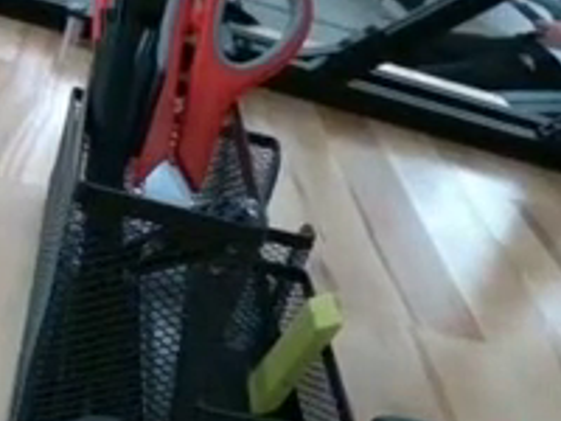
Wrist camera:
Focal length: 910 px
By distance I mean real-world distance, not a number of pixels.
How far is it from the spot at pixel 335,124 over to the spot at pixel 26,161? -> 0.283 metres
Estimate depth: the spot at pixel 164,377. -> 0.267 metres
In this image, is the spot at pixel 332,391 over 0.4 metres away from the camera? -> no
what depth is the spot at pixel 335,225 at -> 0.520 metres
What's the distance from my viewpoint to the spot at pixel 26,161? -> 0.458 metres
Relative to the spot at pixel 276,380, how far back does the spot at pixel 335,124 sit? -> 0.353 metres
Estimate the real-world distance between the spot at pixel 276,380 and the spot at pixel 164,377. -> 0.073 metres
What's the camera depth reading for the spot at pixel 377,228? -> 0.536 metres
